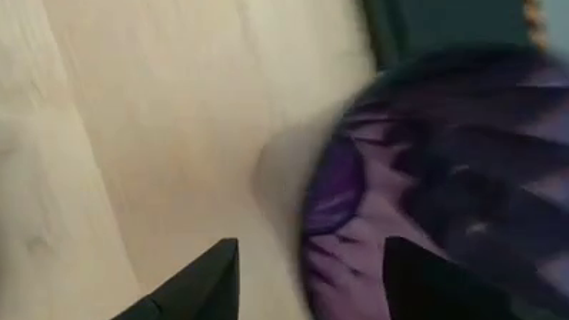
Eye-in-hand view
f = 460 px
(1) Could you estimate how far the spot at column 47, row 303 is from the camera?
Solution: It's about 22.9 centimetres away.
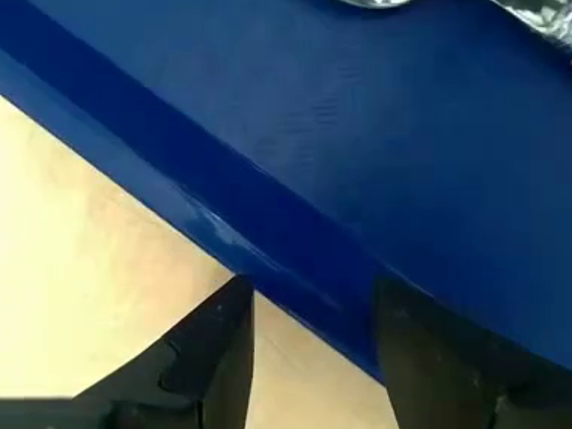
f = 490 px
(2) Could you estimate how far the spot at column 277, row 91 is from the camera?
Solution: It's about 12.9 centimetres away.
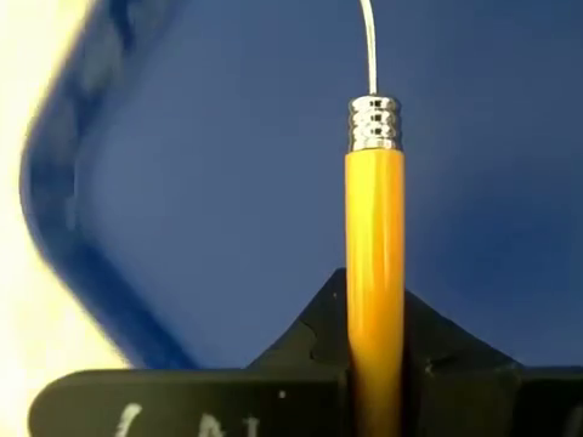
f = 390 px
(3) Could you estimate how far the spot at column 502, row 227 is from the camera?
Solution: It's about 15.3 centimetres away.
